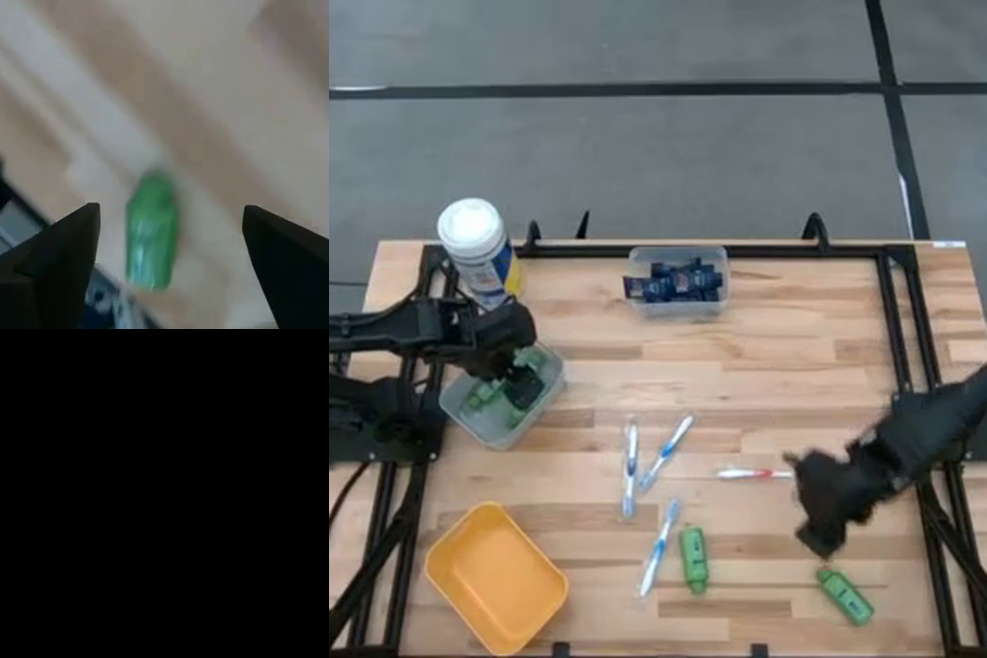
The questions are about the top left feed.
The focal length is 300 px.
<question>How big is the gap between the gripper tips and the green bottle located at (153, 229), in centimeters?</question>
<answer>9.8cm</answer>
